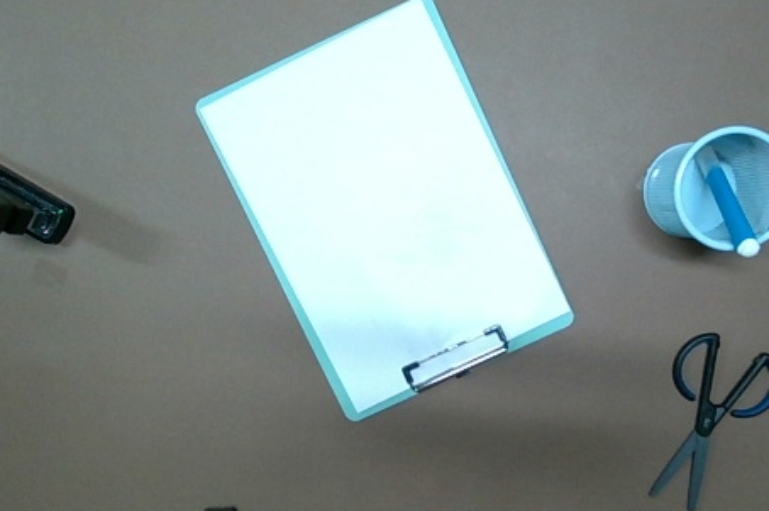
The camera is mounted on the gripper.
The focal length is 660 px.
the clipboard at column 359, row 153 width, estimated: 0.22 meters
